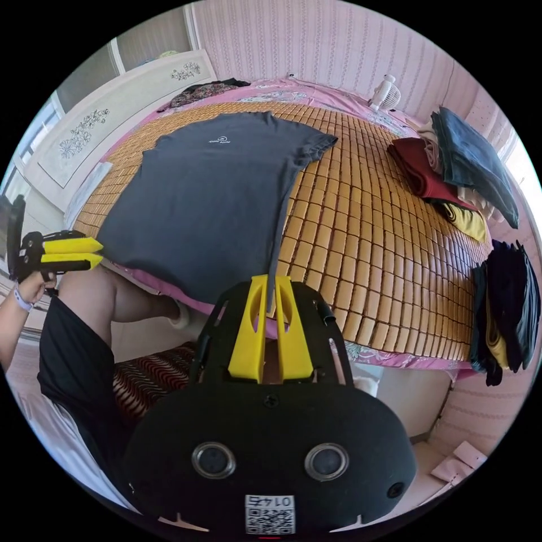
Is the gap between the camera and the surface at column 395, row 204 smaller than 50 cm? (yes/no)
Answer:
Yes.
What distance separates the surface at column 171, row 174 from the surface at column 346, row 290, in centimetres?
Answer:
49.0 cm.
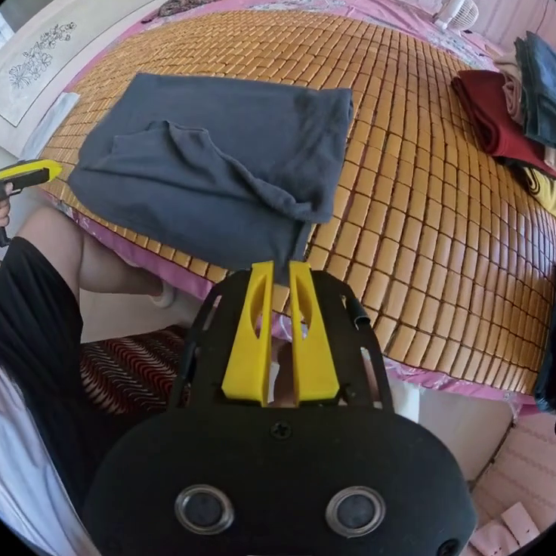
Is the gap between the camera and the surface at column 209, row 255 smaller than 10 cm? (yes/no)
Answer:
No.
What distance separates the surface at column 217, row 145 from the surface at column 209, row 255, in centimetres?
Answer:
16.7 cm.
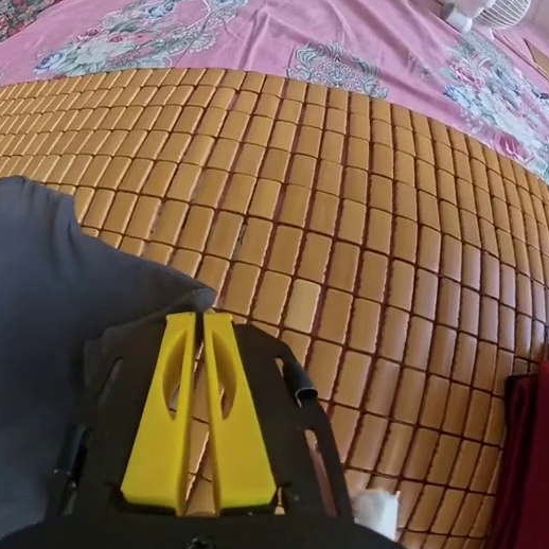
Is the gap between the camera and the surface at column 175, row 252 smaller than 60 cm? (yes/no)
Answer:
Yes.
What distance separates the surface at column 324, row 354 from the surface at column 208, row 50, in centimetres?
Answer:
43.5 cm.
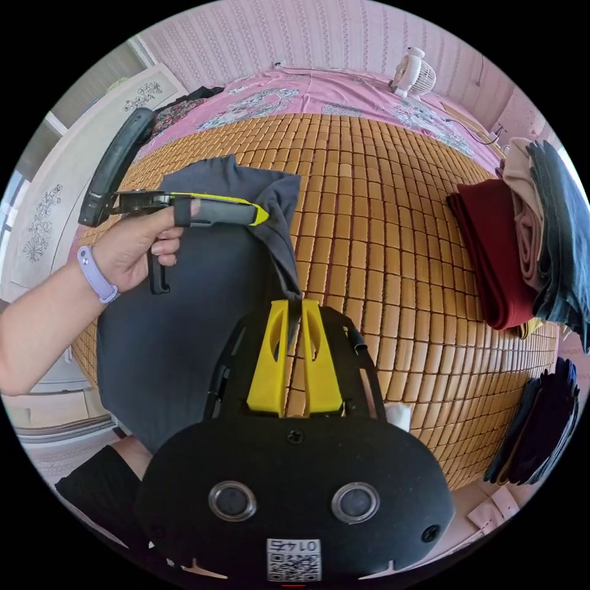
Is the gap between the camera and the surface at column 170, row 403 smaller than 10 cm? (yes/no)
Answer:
No.
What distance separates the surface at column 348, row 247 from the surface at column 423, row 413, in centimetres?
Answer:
27.6 cm.
